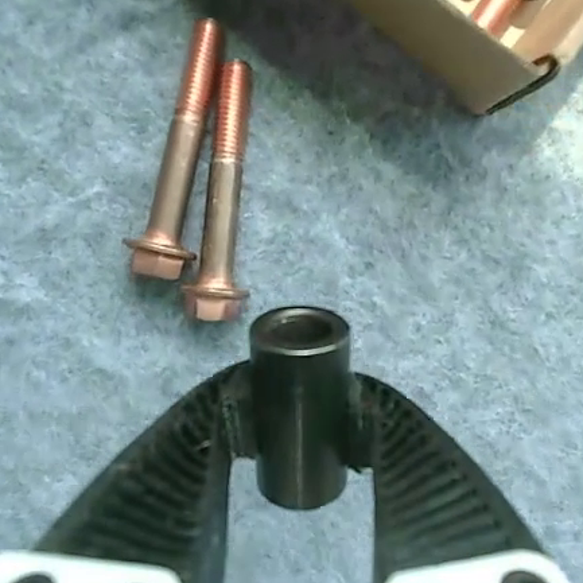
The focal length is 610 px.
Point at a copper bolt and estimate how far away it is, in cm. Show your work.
Location: (214, 299)
Edges: (215, 321), (218, 93)
Size in pixels = √((218 − 215)² + (321 − 93)²) = 228 px
Actual size ≈ 6.6 cm
Distance = focal length × actual size ÷ size in pixels = 610 × 6.6 ÷ 228 = 17.7 cm
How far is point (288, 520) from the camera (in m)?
0.19
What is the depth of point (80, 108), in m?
0.18
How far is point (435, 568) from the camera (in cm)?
7.2
